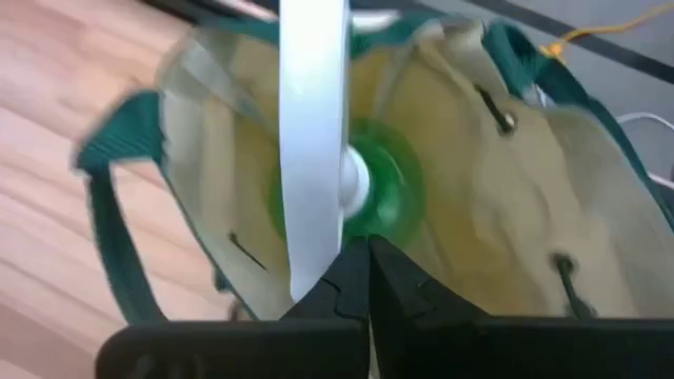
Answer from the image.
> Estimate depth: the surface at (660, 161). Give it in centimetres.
115 cm
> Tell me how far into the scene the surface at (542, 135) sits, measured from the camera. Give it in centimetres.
13 cm
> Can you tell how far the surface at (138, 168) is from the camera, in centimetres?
26 cm
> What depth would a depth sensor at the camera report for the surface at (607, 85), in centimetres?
122 cm
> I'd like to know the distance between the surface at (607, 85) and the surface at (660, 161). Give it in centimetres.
32 cm
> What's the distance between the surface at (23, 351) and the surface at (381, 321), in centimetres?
27 cm
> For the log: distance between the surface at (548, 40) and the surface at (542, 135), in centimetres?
146 cm
